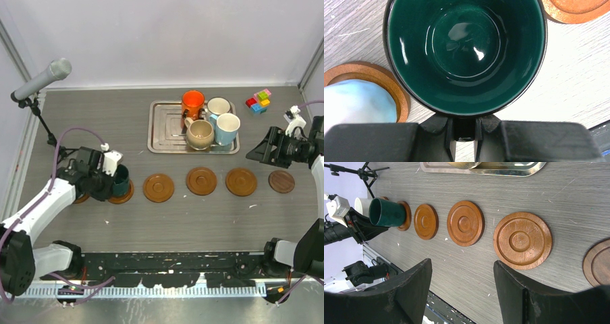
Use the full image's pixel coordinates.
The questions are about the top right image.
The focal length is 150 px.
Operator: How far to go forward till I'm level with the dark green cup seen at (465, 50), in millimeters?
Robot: Approx. 34mm.
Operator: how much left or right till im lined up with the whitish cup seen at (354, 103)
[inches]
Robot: 3.8in left.
